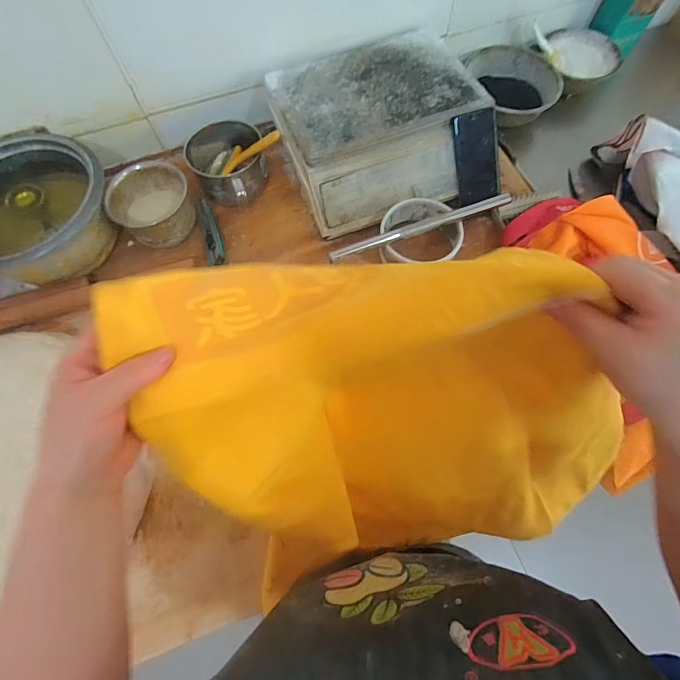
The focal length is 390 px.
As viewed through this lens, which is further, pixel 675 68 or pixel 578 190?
pixel 675 68

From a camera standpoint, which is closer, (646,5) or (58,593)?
(58,593)

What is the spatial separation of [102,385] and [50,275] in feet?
1.555

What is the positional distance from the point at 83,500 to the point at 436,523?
375mm

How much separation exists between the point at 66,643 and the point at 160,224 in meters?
0.560

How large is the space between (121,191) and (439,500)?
2.281 ft

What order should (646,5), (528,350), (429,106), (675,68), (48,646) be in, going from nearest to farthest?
(48,646), (528,350), (429,106), (646,5), (675,68)

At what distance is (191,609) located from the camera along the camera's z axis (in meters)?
0.487

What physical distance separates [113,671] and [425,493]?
0.322 metres

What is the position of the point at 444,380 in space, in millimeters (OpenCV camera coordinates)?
(106, 42, 397)

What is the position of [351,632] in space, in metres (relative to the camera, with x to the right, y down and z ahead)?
(0.008, 0.205, 0.274)

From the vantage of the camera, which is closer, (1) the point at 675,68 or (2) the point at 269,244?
(2) the point at 269,244

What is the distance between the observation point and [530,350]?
34.6cm

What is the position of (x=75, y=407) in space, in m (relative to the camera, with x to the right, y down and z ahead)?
(-0.179, 0.046, 0.265)

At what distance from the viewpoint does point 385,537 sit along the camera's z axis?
19.46 inches

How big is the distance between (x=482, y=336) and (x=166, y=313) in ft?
0.890

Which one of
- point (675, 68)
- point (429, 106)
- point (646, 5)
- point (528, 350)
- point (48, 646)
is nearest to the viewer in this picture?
point (48, 646)

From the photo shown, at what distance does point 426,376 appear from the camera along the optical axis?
1.307ft

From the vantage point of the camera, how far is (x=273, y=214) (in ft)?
2.340

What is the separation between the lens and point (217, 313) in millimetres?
315

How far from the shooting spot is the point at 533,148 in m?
0.826

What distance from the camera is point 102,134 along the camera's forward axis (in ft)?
2.330

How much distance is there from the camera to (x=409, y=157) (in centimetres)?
64.4
